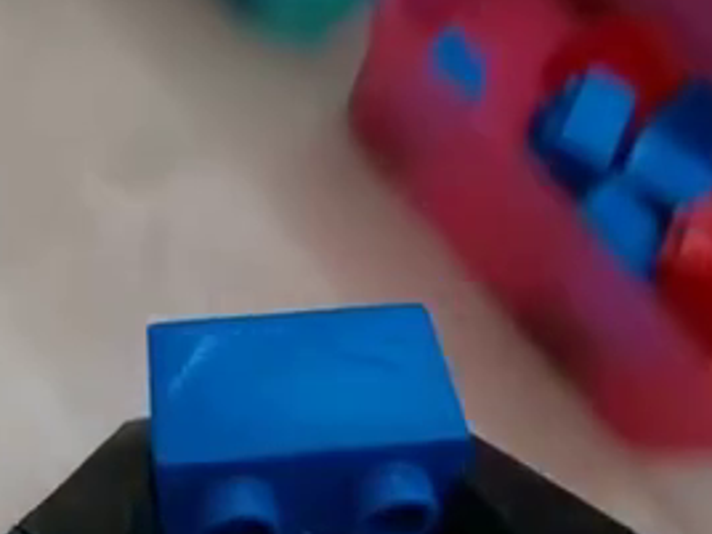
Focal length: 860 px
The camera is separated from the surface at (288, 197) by 0.294 meters.
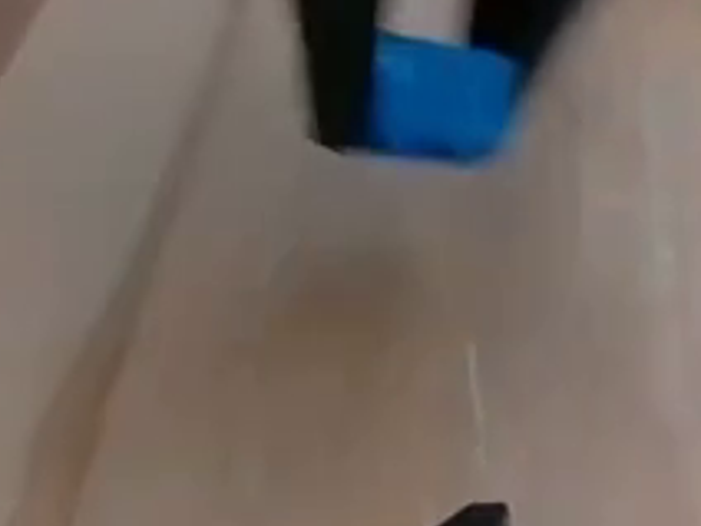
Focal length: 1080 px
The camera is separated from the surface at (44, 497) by 0.194 meters.
